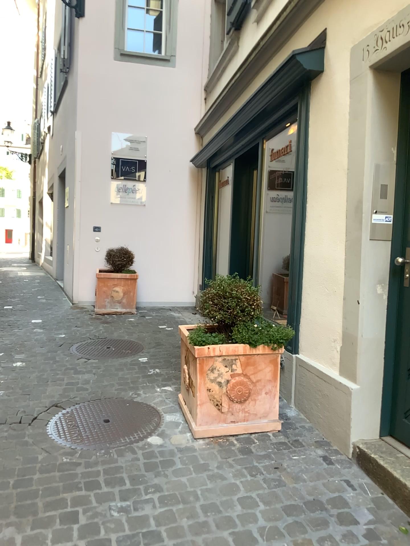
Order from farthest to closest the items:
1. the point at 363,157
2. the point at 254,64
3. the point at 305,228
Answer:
1. the point at 254,64
2. the point at 305,228
3. the point at 363,157

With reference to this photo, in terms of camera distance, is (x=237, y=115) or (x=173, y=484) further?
(x=237, y=115)

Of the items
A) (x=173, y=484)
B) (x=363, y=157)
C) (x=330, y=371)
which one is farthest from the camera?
(x=330, y=371)

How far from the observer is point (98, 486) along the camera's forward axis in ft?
7.29

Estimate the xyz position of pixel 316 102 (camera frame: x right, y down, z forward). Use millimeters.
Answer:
(733, -1126, 3020)

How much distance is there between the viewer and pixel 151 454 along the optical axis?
2.53 m

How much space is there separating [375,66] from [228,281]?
1.46 meters

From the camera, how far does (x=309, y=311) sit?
307 cm

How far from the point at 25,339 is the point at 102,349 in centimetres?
88

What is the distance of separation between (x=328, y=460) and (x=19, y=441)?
1.77m

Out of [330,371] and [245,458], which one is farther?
[330,371]

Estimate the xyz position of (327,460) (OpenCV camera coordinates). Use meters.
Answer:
(0.67, 1.05, 2.51)

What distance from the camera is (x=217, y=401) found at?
107 inches

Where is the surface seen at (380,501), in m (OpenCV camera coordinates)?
(0.83, 1.10, 2.17)

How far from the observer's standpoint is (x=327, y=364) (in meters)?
2.88

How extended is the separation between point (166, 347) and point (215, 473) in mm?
2271

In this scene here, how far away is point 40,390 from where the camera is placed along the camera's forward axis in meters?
3.39

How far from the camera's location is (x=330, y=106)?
2.85m

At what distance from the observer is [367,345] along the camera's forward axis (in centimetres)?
253

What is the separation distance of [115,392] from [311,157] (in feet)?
7.21

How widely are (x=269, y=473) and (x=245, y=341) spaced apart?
743mm

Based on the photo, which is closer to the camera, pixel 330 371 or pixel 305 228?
pixel 330 371

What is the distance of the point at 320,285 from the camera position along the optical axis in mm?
2980
